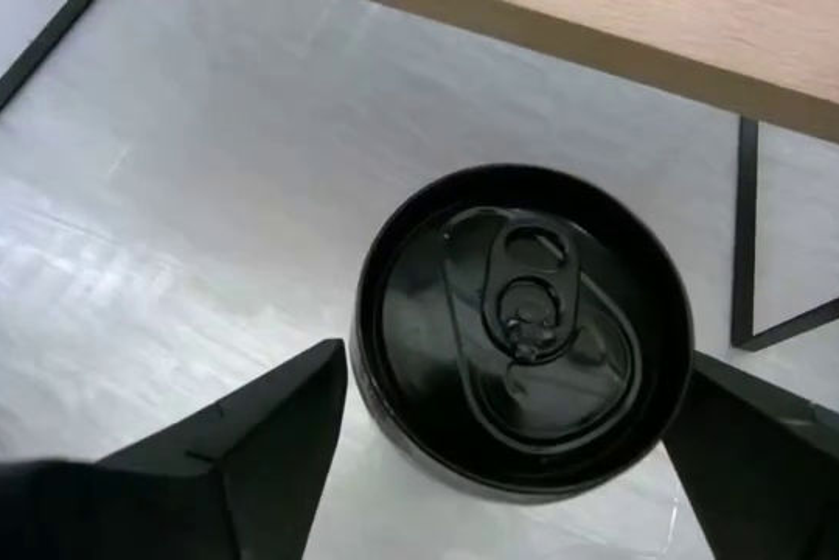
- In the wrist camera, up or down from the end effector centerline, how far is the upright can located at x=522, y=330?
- up: 1.2 centimeters
